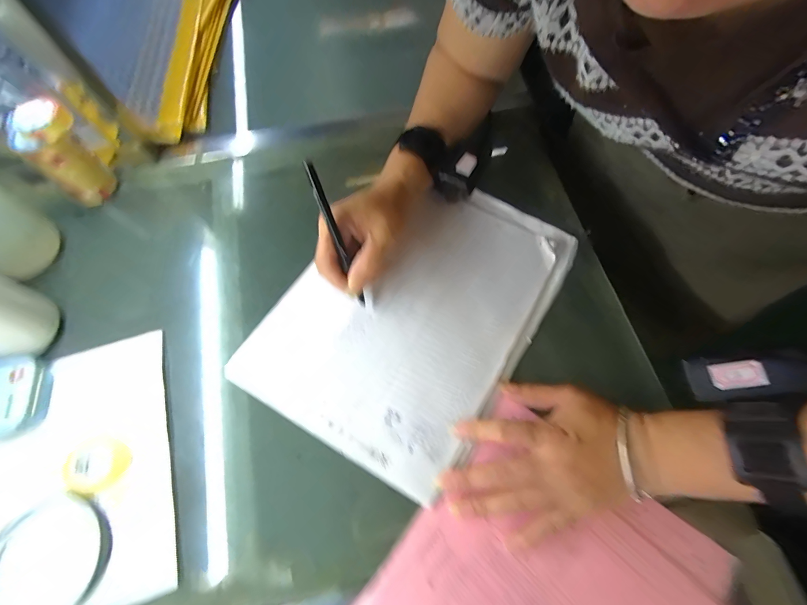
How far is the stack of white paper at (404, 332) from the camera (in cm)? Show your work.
Opposite edges: (488, 193), (323, 443)
True span across the view ≈ 29.6 cm
Span in the image = √((488 - 323)² + (443 - 193)²) = 300 px
Focal length ≈ 360 px
Depth = focal length × true span / span in the image = 360 × 29.6 / 300 = 35.5 cm
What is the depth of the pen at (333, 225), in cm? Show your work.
Opposite edges: (307, 160), (362, 304)
True span across the view ≈ 13.5 cm
Span in the image = √((362 - 307)² + (304 - 160)²) = 154 px
Depth = focal length × true span / span in the image = 360 × 13.5 / 154 = 31.6 cm
